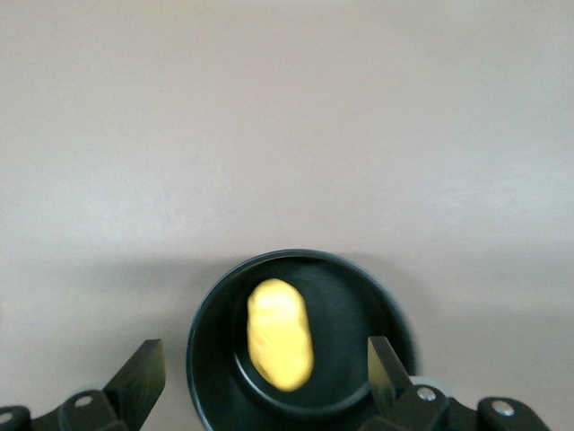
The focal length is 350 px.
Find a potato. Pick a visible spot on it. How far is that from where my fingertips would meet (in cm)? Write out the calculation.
Where the fingertips would meet: pixel (266, 343), depth ≈ 16.4 cm
Potato: pixel (280, 334), depth ≈ 28.6 cm
Ahead = object depth - fingertip depth = 28.6 - 16.4 = 12.2 cm
Right of the fingertips ≈ 0.3 cm
Down from the fingertips ≈ 3.7 cm
Total distance = √(ahead² + right² + down²) = √(12.2² + 0.3² + 3.7²) = 12.8 cm
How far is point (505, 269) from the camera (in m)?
0.31
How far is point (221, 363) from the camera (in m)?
0.31
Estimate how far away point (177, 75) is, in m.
0.36
